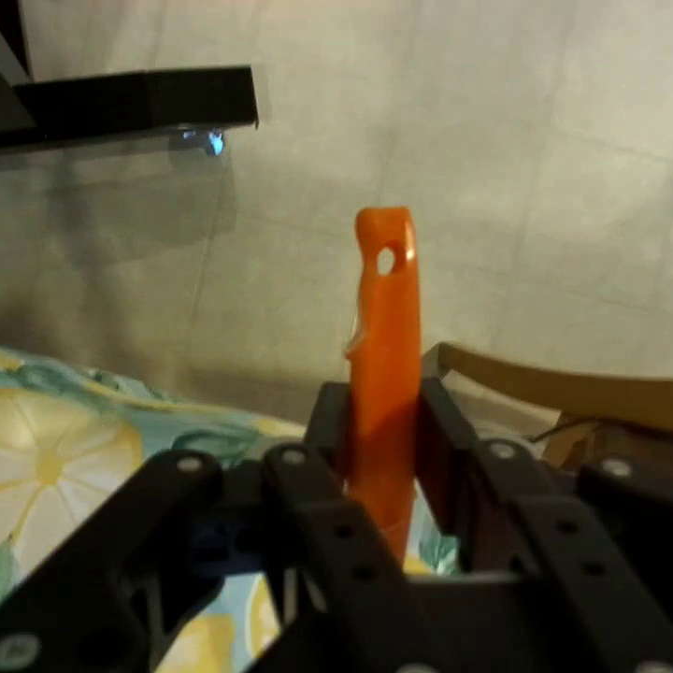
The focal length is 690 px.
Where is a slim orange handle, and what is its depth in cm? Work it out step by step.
Pixel: (386, 342)
Edges: (350, 381), (419, 385)
Size in pixels = √((419 − 350)² + (385 − 381)²) = 69 px
Actual size ≈ 1.5 cm
Distance = focal length × actual size / size in pixels = 690 × 1.5 / 69 = 15.0 cm
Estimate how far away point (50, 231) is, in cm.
97.2
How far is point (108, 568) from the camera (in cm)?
9.6
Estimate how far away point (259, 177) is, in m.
1.004
